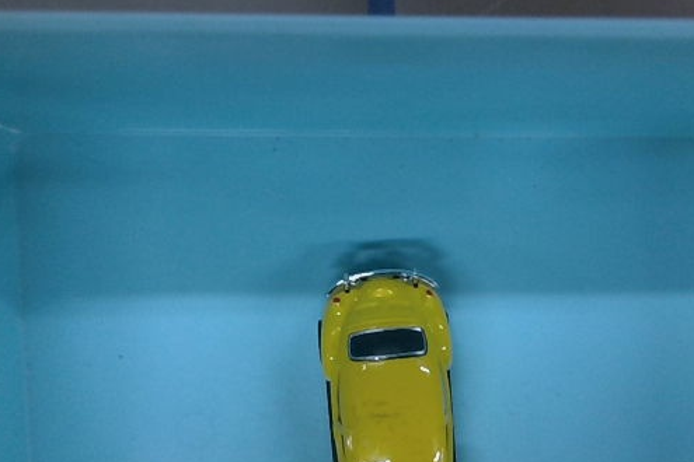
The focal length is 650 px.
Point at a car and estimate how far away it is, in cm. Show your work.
Position in the image: (387, 459)
Opposite edges: (331, 424), (451, 414)
Apparent span = √((451 − 331)² + (424 − 414)²) = 120 px
Physical span ≈ 4.0 cm
Distance = focal length × physical span ÷ apparent span = 650 × 4.0 ÷ 120 = 21.7 cm
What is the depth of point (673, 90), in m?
0.18
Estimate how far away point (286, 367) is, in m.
0.24
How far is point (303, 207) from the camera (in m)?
0.23
